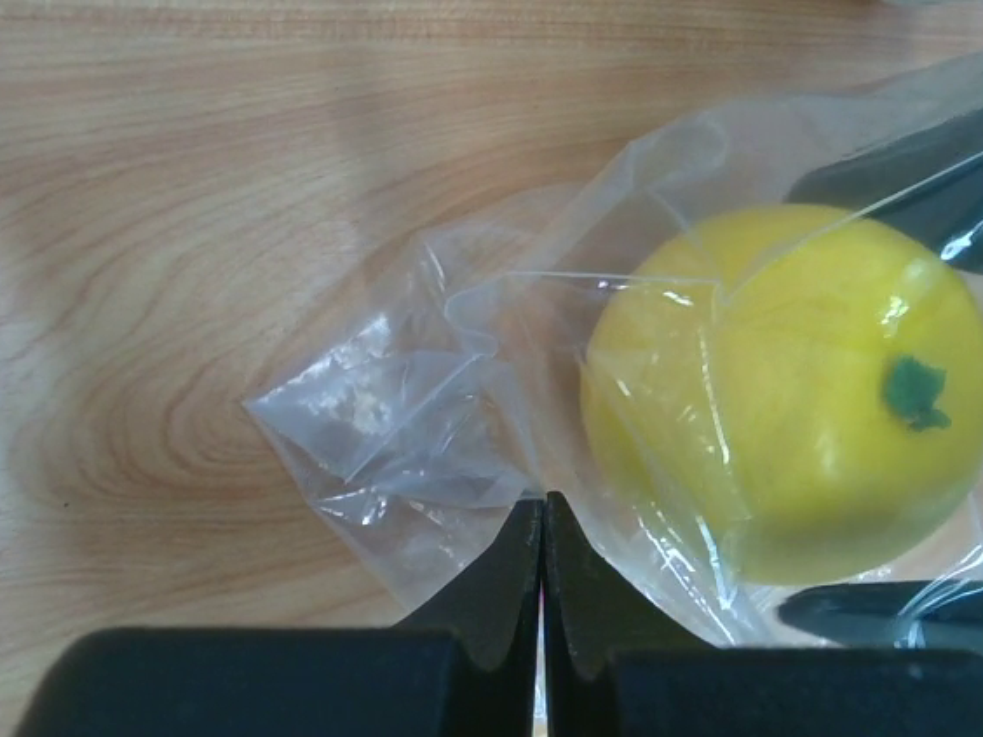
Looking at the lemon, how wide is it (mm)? Approximately 74 mm.
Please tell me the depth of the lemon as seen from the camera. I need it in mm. Depth: 115 mm.
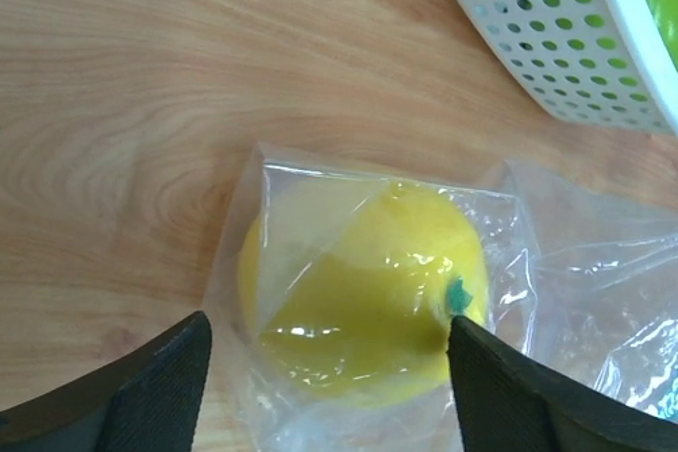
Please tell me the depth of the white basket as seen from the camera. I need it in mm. Depth: 186 mm.
